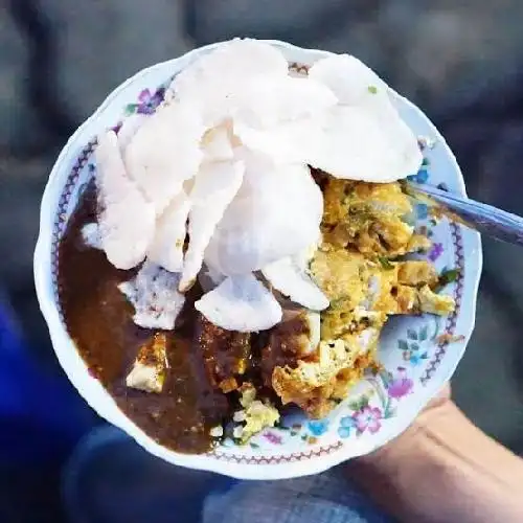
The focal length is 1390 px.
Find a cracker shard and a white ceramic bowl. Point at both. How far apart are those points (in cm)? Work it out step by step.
Cracker shard: pixel (121, 207), depth ~ 62.2 cm
White ceramic bowl: pixel (395, 345), depth ~ 66.9 cm
Offset across the image ~ 14.3 cm
Depth offset = 66.9 - 62.2 = 4.7 cm
Straight-line distance = sqrt(offset across the image**2 + depth offset**2) = sqrt(14.3**2 + 4.7**2) = 15.1 cm
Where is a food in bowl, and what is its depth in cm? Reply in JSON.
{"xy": [244, 247], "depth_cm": 61.3}
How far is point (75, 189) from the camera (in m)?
0.655
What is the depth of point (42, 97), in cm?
75.7
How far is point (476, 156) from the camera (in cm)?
78.0
